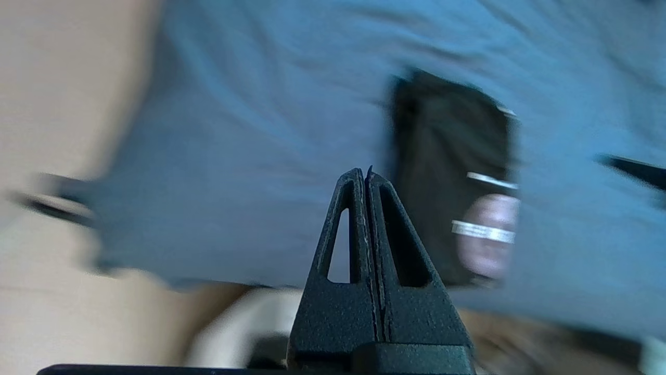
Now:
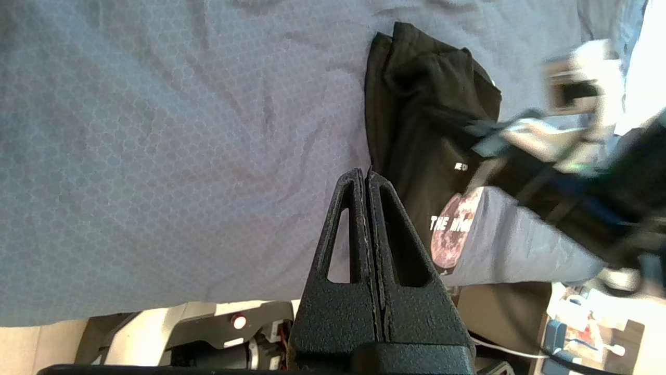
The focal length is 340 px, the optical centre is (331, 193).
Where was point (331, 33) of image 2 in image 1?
[363, 81]
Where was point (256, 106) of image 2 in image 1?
[312, 127]
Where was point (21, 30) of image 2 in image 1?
[189, 86]
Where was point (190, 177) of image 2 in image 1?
[269, 170]
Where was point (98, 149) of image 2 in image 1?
[218, 148]
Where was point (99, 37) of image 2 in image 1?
[224, 87]
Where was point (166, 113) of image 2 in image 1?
[256, 129]
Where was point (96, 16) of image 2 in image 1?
[223, 77]
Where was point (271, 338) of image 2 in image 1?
hidden
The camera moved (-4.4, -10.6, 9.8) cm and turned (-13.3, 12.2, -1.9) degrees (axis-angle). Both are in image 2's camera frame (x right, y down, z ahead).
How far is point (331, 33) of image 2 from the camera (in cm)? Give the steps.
Match in image 1: (363, 81)
Lens distortion: small
Without the rotation = (363, 81) rotated by (13.3, -12.2, 1.9) degrees = (295, -16)
Shift in y = -16 − 33 = -49 px
Pixels from centre = -16 − 193 = -209 px
Depth = (focal length × move down − pixels from centre × move ahead) ÷ shift = (340 × (-10.6) − (-209) × 9.8) ÷ (-49) = (-3604 − (-2048.2)) ÷ (-49) = -1555.8 ÷ (-49) = 31.8 cm
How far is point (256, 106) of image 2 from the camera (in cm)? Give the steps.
Match in image 1: (312, 127)
Lens distortion: small
Without the rotation = (312, 127) rotated by (13.3, -12.2, 1.9) degrees = (236, 33)
Shift in y = 33 − 106 = -73 px
Pixels from centre = 33 − 193 = -160 px
Depth = (focal length × move down − pixels from centre × move ahead) ÷ shift = (340 × (-10.6) − (-160) × 9.8) ÷ (-73) = (-3604 − (-1568)) ÷ (-73) = -2036 ÷ (-73) = 27.9 cm
